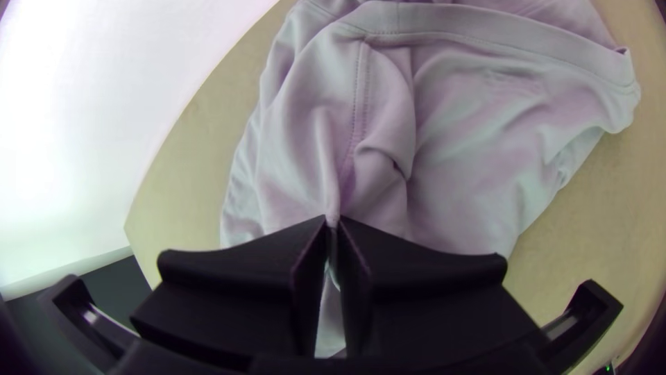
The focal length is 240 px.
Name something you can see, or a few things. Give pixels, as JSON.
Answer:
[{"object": "wide hem band", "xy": [486, 32]}]

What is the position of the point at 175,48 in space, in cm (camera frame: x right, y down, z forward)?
(-15.2, -10.7, 17.7)

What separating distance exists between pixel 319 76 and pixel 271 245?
0.099 meters

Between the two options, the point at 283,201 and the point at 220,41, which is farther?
the point at 220,41

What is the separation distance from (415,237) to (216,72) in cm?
22.8

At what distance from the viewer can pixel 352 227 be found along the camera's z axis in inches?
3.17

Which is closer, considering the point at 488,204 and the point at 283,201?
the point at 488,204

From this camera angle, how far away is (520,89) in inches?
3.96

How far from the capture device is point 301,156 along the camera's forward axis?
12.9cm

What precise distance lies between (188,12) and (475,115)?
23.1cm

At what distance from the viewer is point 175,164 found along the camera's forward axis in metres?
0.264

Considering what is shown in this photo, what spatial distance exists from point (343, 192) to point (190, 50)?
0.689ft

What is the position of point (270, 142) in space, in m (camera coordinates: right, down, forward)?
(-0.038, -0.010, 0.144)

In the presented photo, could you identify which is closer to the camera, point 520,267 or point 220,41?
point 520,267

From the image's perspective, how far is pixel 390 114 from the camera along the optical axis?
11.3 cm

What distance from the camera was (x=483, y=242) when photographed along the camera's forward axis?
11.5cm

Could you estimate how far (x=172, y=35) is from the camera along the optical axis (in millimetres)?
162

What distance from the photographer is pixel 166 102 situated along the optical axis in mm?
236
